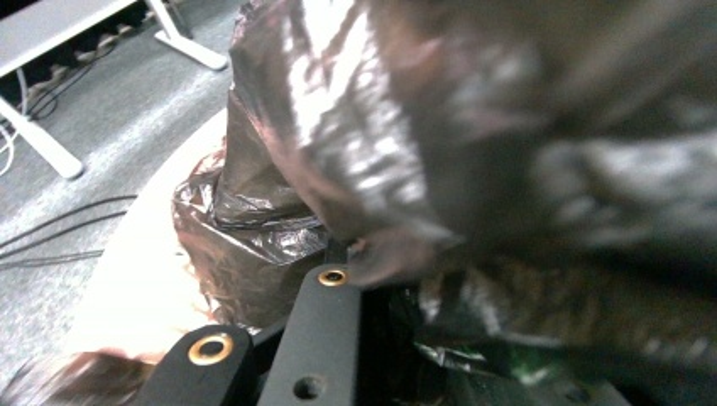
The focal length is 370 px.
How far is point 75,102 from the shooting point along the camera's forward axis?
1.670m

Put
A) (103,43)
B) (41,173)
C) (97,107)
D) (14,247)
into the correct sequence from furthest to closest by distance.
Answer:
(103,43) → (97,107) → (41,173) → (14,247)

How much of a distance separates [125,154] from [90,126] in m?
0.293

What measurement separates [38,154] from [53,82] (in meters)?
0.465

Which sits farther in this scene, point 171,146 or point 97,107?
point 97,107

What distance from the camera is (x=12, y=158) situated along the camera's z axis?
1486 millimetres

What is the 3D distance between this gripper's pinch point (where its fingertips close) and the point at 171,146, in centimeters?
155.6

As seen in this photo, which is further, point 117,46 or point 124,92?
point 117,46

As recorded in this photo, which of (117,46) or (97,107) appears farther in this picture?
(117,46)

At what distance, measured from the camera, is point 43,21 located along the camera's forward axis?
1.524 metres

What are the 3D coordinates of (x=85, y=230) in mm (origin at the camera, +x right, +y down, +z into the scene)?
(-944, 96, 1258)

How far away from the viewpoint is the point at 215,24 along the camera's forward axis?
191.4cm

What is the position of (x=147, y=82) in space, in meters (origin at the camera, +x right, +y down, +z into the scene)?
(-0.984, -0.566, 1.703)

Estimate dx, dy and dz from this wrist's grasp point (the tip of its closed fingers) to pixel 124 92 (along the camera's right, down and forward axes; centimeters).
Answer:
(-109.1, -52.0, 156.8)

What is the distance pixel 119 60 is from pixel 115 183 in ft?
2.794

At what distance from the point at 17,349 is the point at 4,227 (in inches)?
19.70

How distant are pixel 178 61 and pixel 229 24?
342 mm

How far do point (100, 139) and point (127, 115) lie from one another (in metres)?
0.152

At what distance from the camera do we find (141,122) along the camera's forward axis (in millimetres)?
1552

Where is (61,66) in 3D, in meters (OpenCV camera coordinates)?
(-1.426, -0.655, 1.748)

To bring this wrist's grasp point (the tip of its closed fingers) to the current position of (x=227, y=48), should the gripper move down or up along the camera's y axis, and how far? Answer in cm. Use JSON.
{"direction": "up", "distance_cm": 76.3}

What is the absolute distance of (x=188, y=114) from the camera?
5.093 ft

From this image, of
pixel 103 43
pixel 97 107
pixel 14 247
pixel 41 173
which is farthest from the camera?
pixel 103 43

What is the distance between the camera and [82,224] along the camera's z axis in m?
1.273

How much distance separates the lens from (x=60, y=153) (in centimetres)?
143.0

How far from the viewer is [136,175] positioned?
138.5cm
